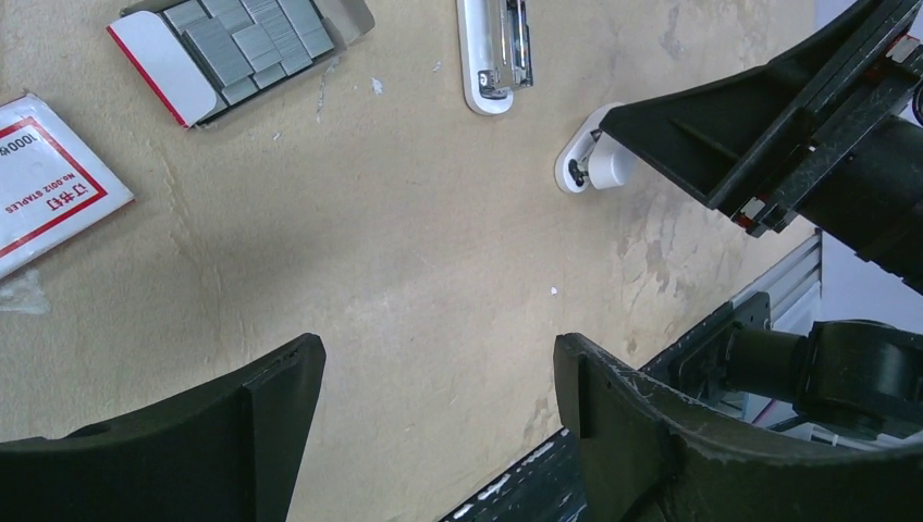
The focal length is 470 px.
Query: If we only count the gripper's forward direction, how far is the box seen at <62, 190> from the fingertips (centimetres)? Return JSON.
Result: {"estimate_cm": 2.7}
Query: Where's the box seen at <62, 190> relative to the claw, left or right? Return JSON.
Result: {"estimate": "left"}
